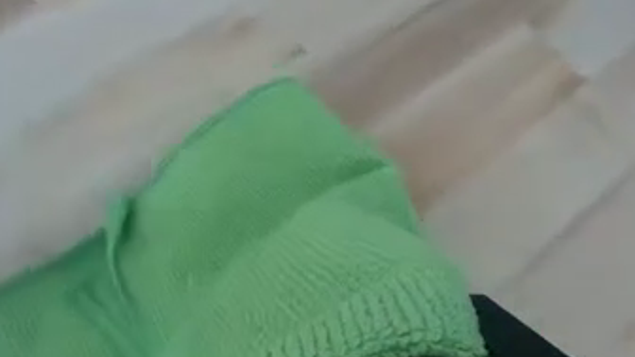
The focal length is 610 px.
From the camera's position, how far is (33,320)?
220 mm

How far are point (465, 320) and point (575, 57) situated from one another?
24.1cm

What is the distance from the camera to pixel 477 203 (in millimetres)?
250

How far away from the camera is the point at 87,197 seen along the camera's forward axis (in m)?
0.246

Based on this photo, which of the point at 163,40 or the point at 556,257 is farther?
the point at 163,40

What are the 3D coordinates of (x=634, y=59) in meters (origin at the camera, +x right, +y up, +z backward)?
(0.158, 0.060, -0.292)

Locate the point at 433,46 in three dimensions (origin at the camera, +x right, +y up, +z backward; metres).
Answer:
(0.056, 0.062, -0.289)

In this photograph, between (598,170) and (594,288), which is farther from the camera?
(598,170)

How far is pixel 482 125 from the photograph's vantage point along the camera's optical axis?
269 mm

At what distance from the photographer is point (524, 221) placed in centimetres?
24.7

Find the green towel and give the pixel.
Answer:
(354, 352)

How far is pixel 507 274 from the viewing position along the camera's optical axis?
0.774 feet

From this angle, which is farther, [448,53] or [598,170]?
[448,53]

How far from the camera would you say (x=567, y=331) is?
225 millimetres

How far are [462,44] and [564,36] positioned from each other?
0.178 feet

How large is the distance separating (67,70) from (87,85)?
0.46 inches

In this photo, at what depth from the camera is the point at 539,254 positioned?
0.240m

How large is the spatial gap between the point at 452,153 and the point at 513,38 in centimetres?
7.6
